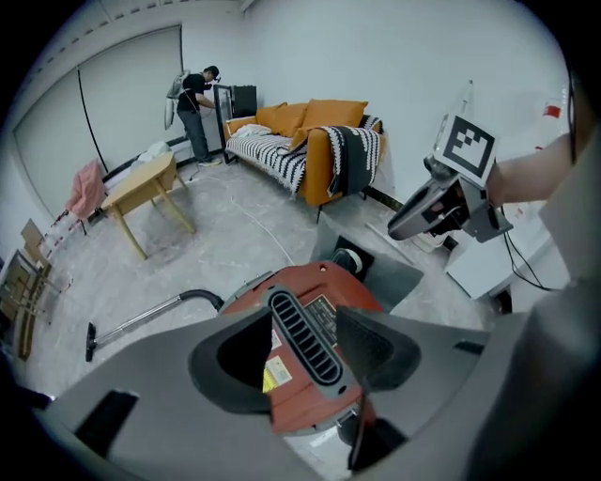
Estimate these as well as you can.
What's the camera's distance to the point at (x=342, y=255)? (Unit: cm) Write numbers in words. Twenty-three centimetres
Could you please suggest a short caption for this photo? Fisheye view of a room being tidied
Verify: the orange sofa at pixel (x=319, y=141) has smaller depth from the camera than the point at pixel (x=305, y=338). No
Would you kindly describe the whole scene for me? This is a wide, fisheye view of a room with pale walls and a grey floor. An orange sofa with cushions and a striped throw stands by the wall, with a wooden table nearby and a red machine with a hose in the foreground. A person in a dark top stands at the far end, and someone's arm on the right is beside a device bearing a black-and-white square marker.
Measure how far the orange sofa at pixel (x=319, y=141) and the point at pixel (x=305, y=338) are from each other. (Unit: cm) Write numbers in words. Sixty-seven centimetres
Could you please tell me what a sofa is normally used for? A sofa is normally used for sitting or relaxing on.
